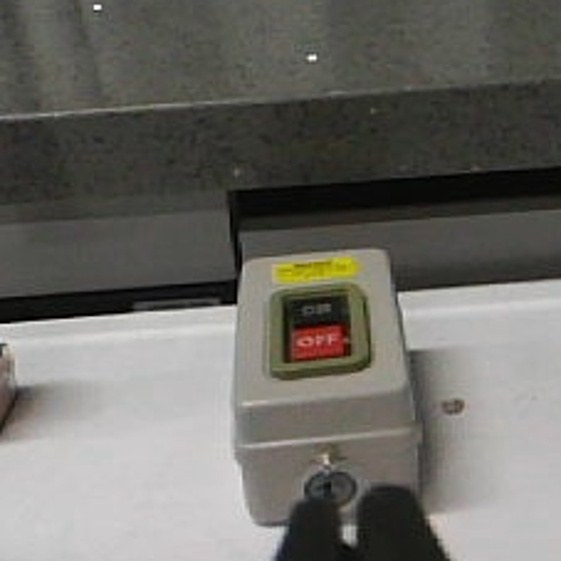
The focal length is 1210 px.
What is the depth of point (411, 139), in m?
0.491
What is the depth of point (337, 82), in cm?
49.9
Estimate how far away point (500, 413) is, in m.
0.444
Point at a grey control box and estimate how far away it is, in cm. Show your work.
Position in the image: (320, 391)
Edges: (233, 394), (410, 376)
Span in pixels = √((410 - 233)² + (394 - 376)²) = 178 px
Physical span ≈ 5.6 cm
Depth = focal length · physical span / span in pixels = 1210 · 5.6 / 178 = 38.1 cm
